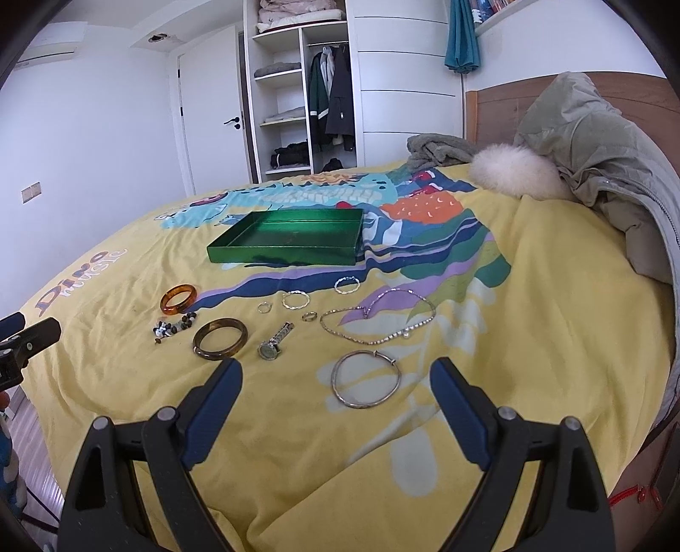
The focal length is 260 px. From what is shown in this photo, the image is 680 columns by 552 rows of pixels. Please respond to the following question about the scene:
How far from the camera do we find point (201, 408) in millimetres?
71

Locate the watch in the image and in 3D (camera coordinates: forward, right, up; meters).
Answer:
(274, 341), at (0.309, -0.076, -0.067)

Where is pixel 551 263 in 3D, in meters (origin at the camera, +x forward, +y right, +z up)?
(0.224, 0.247, 0.026)

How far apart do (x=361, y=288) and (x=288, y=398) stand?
20.1 centimetres

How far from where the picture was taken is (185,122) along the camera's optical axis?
1.944m

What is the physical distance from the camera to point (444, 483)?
0.143 meters

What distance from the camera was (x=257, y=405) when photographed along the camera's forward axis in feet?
0.765

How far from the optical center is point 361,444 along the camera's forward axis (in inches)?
7.62

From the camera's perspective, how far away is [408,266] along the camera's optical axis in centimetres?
40.3

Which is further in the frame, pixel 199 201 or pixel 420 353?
pixel 199 201

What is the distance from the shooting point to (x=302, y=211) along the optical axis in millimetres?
638

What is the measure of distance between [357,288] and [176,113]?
9.477 ft

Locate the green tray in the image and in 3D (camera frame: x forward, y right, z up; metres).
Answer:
[289, 255], at (0.457, -0.084, 0.055)

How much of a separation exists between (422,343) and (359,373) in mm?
79

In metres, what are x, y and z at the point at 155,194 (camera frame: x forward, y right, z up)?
(1.932, -1.720, 0.870)

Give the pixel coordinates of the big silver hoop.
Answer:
[366,379]

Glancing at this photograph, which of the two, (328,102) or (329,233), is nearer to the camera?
(329,233)

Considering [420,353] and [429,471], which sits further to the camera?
[420,353]

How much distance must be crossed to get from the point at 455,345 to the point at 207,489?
280mm

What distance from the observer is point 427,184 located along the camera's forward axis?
0.750 meters
